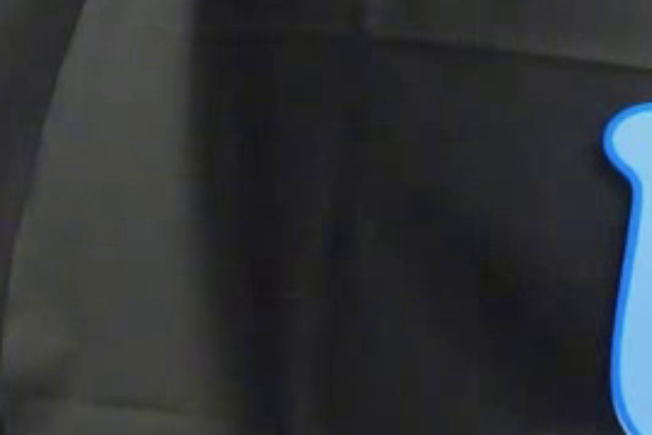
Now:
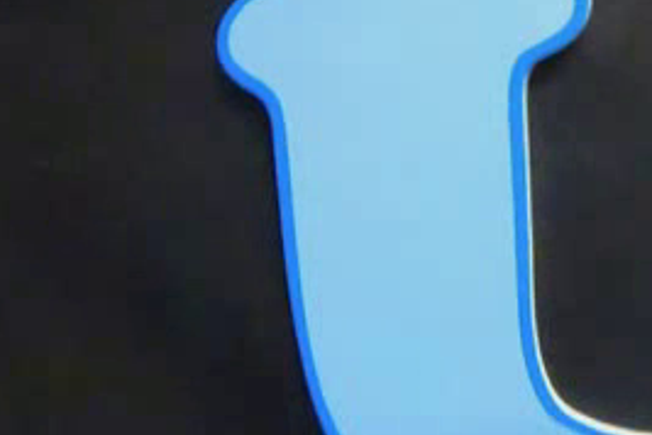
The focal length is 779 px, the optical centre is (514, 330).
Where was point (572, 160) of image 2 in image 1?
out of view
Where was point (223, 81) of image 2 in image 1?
[602, 160]
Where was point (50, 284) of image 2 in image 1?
[400, 264]
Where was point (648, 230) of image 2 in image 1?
out of view
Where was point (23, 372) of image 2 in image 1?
[345, 324]
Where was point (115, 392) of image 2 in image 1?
[437, 351]
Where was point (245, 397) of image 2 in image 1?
[553, 368]
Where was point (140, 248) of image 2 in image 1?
[497, 254]
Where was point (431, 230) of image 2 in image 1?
out of view
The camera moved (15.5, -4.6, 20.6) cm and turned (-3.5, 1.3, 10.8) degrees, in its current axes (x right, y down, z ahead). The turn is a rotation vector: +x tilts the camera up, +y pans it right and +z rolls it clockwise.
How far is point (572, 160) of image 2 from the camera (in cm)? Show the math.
In image 1: out of view, so can't triangulate
Depth ≈ 30.8 cm
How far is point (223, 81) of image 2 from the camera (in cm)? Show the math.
In image 1: (602, 160)
Lens distortion: too large to triangulate
Depth ≈ 33.7 cm
